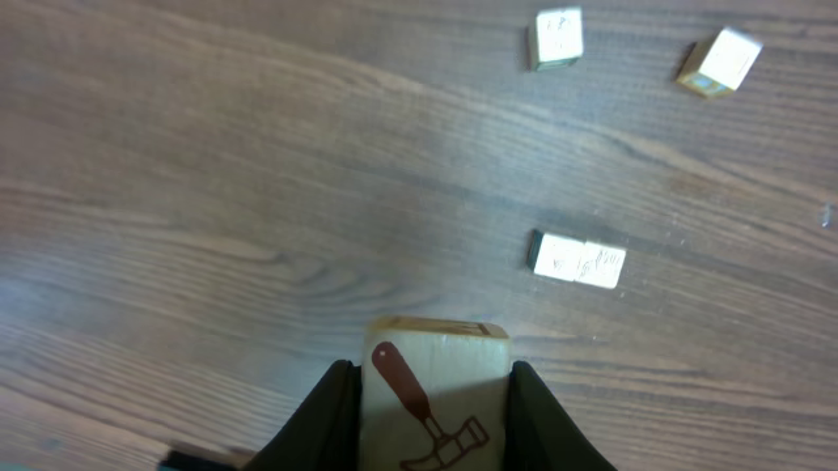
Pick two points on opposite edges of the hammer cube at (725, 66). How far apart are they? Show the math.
Actual size ≈ 3.8 cm
Edge pixels: (695, 48), (744, 77)
Apparent size = √((744 − 695)² + (77 − 48)²) = 57 px
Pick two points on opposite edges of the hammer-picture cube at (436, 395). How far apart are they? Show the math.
Actual size ≈ 2.8 cm
Edge pixels: (363, 393), (506, 398)
Apparent size = √((506 − 363)² + (398 − 393)²) = 143 px
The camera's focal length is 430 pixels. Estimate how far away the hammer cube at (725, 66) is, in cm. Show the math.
Distance from the camera = focal length × actual size ÷ apparent size = 430 × 3.8 ÷ 57 = 28.7 cm
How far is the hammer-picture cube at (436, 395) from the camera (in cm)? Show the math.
Distance from the camera = focal length × actual size ÷ apparent size = 430 × 2.8 ÷ 143 = 8.4 cm
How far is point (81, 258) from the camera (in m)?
0.356
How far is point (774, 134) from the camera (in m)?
0.315
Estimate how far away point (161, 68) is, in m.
0.330
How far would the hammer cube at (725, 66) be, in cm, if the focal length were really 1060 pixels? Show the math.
Distance from the camera = focal length × actual size ÷ apparent size = 1060 × 3.8 ÷ 57 = 70.7 cm
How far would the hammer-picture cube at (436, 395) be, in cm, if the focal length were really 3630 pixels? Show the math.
Distance from the camera = focal length × actual size ÷ apparent size = 3630 × 2.8 ÷ 143 = 71.1 cm
